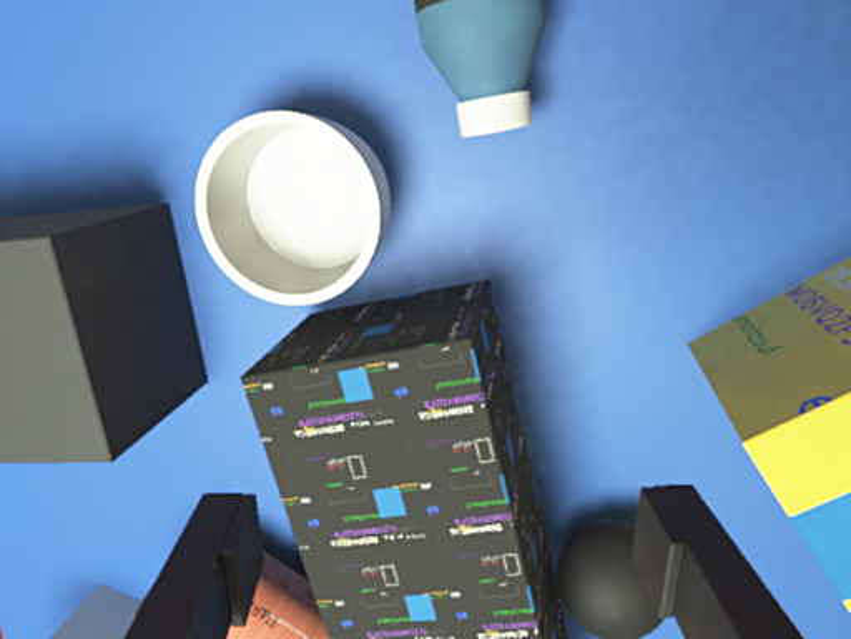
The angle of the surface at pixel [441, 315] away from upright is 0°.
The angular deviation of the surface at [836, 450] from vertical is 90°.
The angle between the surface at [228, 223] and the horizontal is 85°.
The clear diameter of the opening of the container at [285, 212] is 2.9 inches.
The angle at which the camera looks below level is 69°.
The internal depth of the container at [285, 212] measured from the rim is 1.4 inches.
